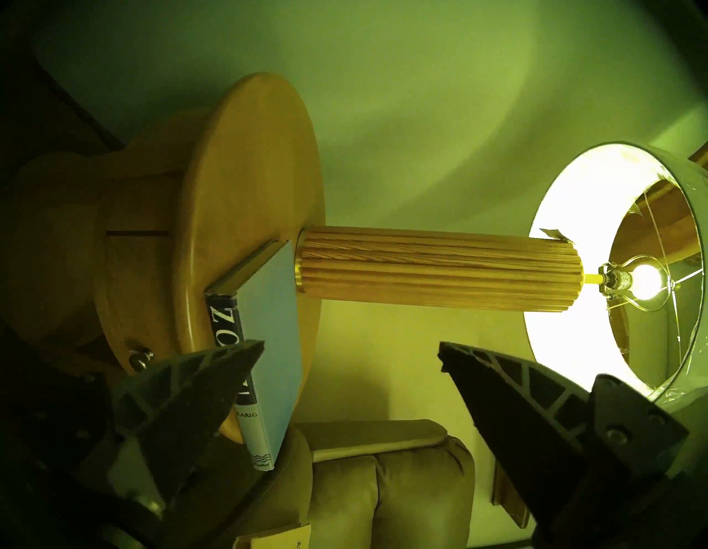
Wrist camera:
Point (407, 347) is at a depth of one hundred eighteen centimetres.
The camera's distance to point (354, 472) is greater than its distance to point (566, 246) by twenty-five centimetres.
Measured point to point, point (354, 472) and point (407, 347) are sixty-four centimetres apart.
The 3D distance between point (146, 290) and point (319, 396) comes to one hundred seven centimetres.
